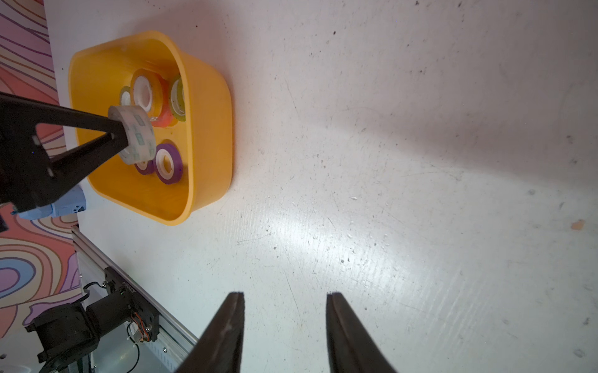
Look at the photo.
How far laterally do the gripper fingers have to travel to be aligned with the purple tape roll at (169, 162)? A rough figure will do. left 18 cm
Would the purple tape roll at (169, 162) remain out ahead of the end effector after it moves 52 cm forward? no
